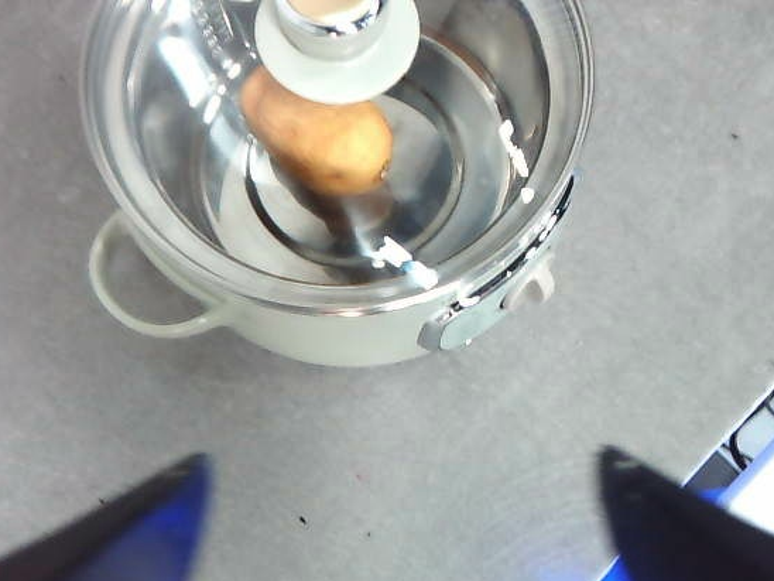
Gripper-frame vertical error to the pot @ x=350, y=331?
3.4 centimetres down
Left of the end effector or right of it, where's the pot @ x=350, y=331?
left
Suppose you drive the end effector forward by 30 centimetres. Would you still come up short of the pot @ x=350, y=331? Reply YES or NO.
NO
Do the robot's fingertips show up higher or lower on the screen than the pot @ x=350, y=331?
lower
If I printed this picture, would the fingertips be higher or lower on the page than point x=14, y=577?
higher
